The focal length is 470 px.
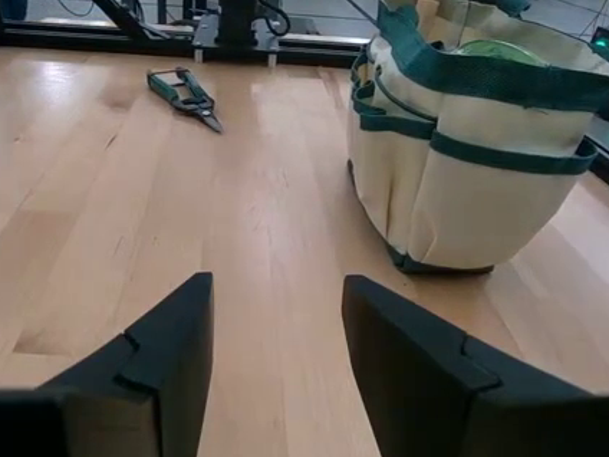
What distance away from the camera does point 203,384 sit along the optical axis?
0.091m

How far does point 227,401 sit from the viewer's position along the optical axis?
227 mm

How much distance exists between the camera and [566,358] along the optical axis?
0.291 meters

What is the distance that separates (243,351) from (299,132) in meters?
0.298

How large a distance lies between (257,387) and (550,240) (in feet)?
0.902

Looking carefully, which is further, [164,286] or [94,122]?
[94,122]

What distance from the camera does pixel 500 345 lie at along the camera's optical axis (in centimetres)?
29.0

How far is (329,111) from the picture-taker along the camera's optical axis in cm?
55.9

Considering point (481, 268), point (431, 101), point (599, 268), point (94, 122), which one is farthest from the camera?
point (94, 122)

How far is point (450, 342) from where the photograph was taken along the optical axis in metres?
0.075

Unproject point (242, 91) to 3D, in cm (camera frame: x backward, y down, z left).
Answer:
(-57.9, -17.3, 8.0)

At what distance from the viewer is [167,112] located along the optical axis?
49.8 cm

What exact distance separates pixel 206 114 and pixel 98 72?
0.648 ft

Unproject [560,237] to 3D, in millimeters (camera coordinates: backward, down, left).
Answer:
(-397, 7, -201)

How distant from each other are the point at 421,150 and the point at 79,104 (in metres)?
0.392

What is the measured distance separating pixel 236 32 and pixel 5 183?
1.402 ft

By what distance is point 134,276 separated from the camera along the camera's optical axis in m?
0.287

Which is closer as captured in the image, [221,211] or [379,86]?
[379,86]

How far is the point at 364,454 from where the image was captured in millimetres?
219

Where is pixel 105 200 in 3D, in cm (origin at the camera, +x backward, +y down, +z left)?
(-34.9, -2.2, 15.7)

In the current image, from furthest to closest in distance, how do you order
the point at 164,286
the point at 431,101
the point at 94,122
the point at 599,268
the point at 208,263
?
the point at 94,122
the point at 599,268
the point at 208,263
the point at 164,286
the point at 431,101

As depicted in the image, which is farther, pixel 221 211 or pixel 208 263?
pixel 221 211

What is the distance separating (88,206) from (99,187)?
2.8cm
